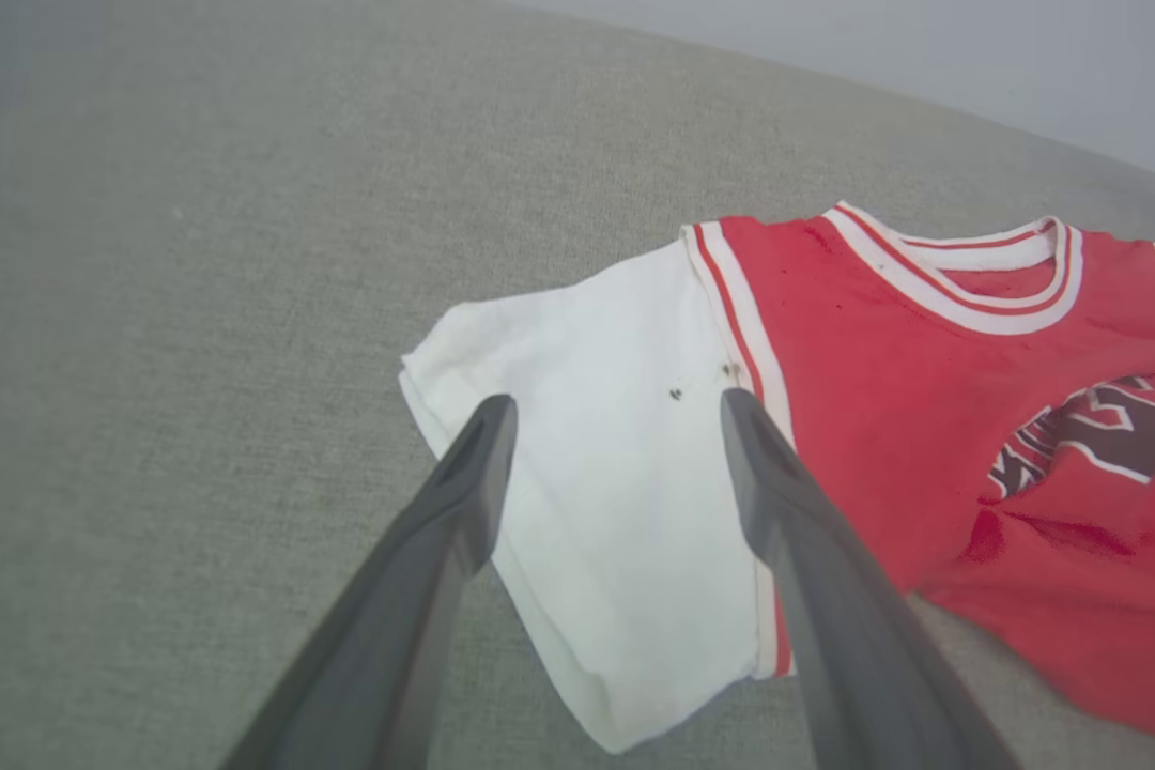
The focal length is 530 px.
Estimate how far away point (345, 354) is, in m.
0.174
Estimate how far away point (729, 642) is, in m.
0.156
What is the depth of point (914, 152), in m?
0.320
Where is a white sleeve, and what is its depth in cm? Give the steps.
Pixel: (627, 568)
Edge pixels: (532, 295), (714, 694)
Apparent size = √((714 - 532)² + (694 - 295)²) = 439 px
True size ≈ 14.4 cm
Distance from the camera = focal length × true size / apparent size = 530 × 14.4 / 439 = 17.4 cm
